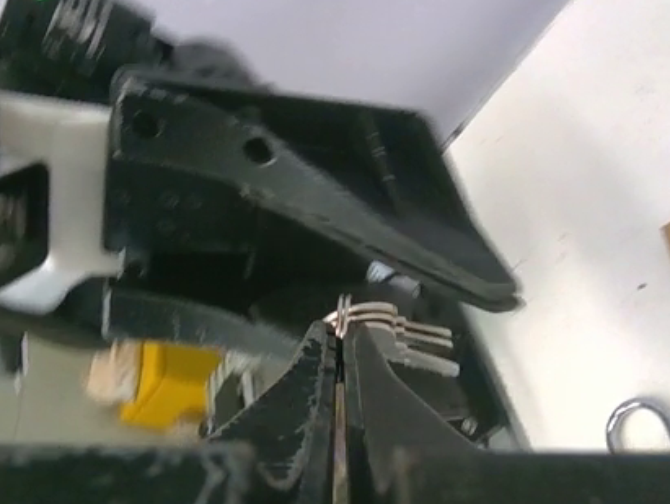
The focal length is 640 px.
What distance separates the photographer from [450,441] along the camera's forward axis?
77 mm

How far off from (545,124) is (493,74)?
0.627 ft

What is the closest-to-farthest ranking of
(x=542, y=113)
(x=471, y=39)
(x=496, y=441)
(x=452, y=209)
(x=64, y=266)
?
1. (x=452, y=209)
2. (x=64, y=266)
3. (x=496, y=441)
4. (x=542, y=113)
5. (x=471, y=39)

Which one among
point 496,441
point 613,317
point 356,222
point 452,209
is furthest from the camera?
point 496,441

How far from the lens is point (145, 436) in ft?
9.168

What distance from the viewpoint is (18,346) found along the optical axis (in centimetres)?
75.9

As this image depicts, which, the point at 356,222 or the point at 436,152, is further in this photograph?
the point at 436,152

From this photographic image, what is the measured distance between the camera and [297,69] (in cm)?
75.0

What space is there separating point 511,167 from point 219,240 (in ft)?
1.637

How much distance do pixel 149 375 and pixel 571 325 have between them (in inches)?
95.52

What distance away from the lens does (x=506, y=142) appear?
0.679 meters

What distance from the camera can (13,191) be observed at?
19.3 centimetres

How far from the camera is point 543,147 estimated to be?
2.069ft

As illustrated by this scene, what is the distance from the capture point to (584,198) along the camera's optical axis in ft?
1.864

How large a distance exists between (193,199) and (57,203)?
4.4 cm

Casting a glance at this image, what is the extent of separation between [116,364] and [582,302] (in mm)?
2570

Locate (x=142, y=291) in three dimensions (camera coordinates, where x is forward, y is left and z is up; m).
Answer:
(0.213, 0.064, -0.013)

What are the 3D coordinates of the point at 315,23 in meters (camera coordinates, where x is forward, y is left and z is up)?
(0.716, 0.022, 0.257)

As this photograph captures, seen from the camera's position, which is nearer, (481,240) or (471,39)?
(481,240)

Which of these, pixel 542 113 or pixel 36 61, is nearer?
pixel 36 61

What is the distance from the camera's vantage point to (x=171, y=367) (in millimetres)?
2708

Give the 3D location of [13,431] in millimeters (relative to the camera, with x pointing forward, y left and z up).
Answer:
(2497, 1263, -705)

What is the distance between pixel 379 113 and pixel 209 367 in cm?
270.1
